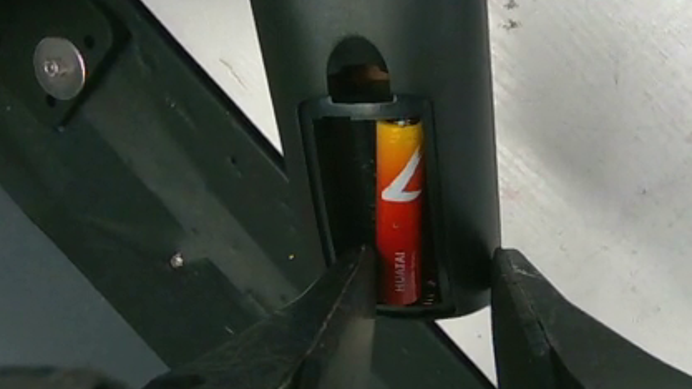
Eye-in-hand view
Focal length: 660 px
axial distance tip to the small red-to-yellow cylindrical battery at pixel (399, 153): 0.8 centimeters
